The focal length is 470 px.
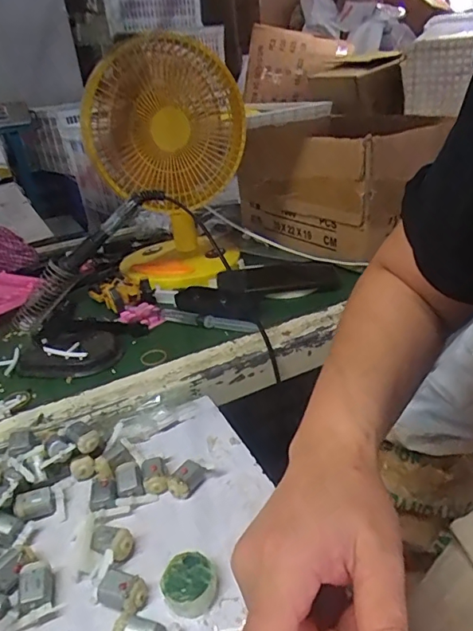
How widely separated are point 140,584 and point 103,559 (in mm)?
34

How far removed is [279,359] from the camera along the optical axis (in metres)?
0.521

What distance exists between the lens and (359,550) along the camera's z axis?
209 mm

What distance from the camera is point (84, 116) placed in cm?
58.3

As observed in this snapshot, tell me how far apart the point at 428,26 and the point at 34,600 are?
139.4cm

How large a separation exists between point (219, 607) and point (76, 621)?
8.8 cm

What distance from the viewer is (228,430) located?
0.421 metres

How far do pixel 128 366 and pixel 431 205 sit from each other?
359 mm

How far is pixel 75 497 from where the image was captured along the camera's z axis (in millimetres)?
378

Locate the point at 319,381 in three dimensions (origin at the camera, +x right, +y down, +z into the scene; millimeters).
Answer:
(59, 46, 335)

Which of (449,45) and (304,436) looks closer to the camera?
(304,436)

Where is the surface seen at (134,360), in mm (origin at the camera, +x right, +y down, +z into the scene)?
(-117, 52, 546)

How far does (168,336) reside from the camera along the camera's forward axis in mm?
585

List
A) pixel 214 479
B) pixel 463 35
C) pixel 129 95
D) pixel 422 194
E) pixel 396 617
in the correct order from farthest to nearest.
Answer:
pixel 463 35
pixel 129 95
pixel 214 479
pixel 422 194
pixel 396 617

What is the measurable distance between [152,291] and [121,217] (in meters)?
0.191

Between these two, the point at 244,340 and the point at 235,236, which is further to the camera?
the point at 235,236

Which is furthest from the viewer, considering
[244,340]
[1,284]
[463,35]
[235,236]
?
[463,35]

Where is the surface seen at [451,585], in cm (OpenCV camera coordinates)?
(17.0, 21.3, 37.6)

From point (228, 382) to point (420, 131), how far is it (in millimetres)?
441

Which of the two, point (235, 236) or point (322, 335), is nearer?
point (322, 335)

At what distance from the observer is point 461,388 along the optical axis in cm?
62.7

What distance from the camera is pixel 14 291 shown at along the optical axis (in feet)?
2.348

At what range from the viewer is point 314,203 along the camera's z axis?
70.3 cm
